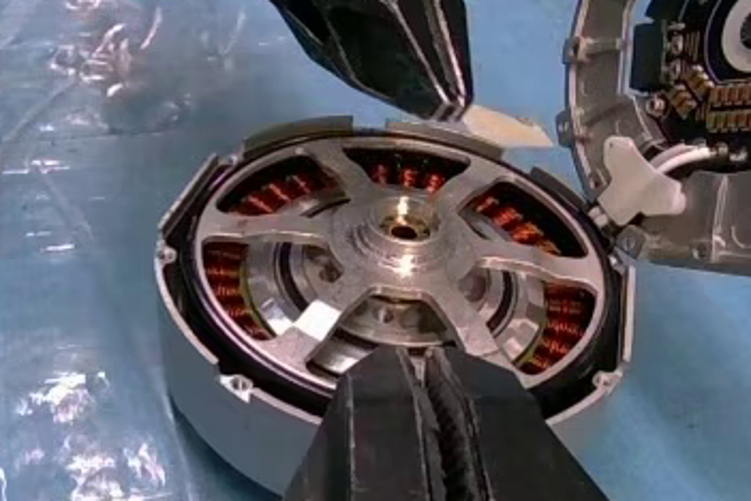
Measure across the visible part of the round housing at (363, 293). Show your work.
Actual size: about 8.9 cm
Opposite edges: (162, 329), (609, 250)
Apparent size = sqrt((609 - 162)^2 + (329 - 250)^2) = 454 px
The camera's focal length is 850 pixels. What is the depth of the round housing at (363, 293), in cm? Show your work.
Distance from the camera = focal length * actual size / apparent size = 850 * 8.9 / 454 = 16.7 cm
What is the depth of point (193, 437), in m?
0.175
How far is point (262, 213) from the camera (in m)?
0.170
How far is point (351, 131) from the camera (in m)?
0.190
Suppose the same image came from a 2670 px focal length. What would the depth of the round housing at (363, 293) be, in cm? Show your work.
Distance from the camera = focal length * actual size / apparent size = 2670 * 8.9 / 454 = 52.3 cm
